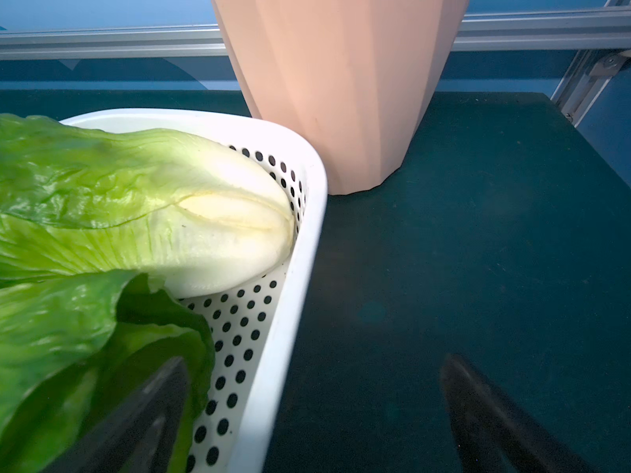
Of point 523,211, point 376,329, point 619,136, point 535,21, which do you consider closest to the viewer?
point 376,329

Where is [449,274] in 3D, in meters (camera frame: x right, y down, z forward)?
(0.100, 0.026, 0.205)

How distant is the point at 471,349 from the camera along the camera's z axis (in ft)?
0.571

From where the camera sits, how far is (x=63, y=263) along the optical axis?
0.121 metres

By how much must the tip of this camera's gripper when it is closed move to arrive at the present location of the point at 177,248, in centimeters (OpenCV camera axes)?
(-7.0, -4.0, 3.9)

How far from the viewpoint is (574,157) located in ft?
0.921

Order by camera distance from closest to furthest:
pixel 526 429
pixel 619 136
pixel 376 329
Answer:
pixel 526 429 → pixel 376 329 → pixel 619 136

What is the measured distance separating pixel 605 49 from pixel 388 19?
13.50 inches

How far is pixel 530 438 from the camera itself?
0.217ft

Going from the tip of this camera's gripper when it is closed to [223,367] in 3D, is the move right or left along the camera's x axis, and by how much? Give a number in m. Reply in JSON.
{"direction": "left", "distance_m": 0.053}

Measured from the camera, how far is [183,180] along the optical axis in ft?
0.469

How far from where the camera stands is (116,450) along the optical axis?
6.5cm

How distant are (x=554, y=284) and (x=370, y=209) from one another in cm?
14.1

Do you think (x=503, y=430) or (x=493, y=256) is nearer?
(x=503, y=430)

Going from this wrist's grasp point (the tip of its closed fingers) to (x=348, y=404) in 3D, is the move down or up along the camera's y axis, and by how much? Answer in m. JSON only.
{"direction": "down", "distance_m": 0.043}

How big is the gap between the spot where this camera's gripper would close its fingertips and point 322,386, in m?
0.075

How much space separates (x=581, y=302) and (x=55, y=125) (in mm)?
340

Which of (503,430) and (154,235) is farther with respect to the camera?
(154,235)

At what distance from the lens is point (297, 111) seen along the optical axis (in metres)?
0.181

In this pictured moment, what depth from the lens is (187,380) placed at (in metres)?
0.102

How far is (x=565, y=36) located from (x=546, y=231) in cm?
21.4

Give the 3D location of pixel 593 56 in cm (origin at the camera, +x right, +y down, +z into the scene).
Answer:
(32.6, -19.7, 31.2)

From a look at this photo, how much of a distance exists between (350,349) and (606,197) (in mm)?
269

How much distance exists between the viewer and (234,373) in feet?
0.522

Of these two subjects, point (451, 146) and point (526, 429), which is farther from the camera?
point (451, 146)

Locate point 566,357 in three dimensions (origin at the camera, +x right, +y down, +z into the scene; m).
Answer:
(0.152, 0.068, 0.171)

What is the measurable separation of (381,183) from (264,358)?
21.2 cm
